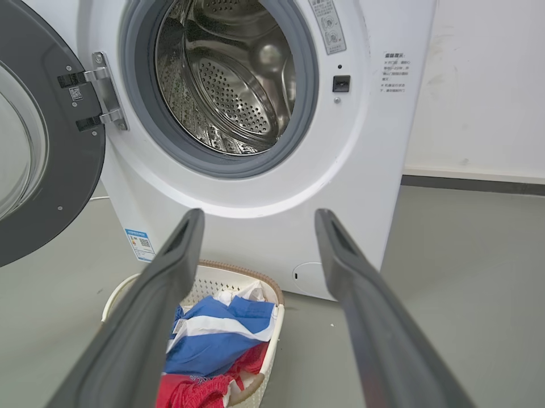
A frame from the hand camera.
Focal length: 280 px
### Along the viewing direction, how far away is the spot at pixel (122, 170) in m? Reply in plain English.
It's about 0.571 m away.

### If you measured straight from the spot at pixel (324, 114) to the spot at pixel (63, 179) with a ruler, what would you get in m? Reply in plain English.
approx 0.459 m

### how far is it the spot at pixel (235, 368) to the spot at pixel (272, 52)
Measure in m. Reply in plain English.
Roughly 0.737 m in a straight line.

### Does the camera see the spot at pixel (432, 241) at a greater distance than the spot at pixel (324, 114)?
Yes

